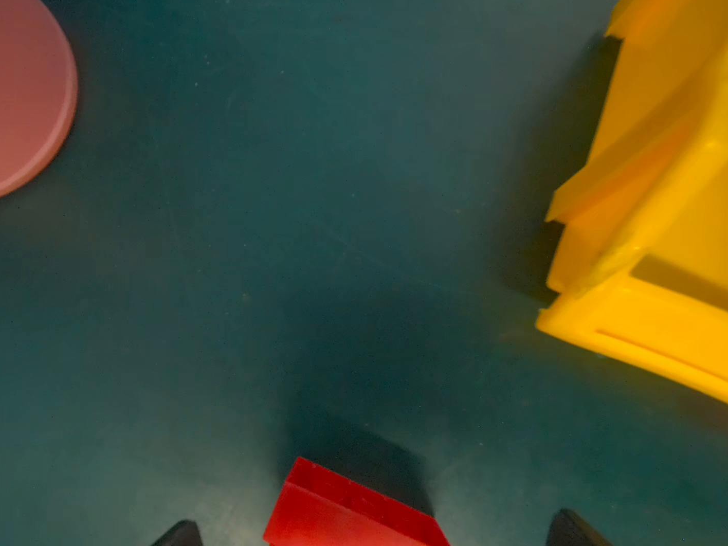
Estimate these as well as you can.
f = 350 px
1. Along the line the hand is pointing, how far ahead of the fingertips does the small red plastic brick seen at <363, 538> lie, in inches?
0.4 in
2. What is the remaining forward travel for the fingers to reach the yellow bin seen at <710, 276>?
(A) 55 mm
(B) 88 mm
B
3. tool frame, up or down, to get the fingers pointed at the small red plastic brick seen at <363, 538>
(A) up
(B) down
B
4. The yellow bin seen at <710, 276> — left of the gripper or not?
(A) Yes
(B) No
B
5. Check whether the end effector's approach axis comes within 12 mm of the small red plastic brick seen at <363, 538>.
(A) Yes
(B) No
B
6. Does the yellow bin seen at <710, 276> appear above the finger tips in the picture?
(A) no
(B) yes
B
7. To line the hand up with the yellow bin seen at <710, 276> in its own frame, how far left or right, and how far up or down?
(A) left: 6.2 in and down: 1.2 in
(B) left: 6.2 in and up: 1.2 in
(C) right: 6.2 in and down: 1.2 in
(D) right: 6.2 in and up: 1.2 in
D
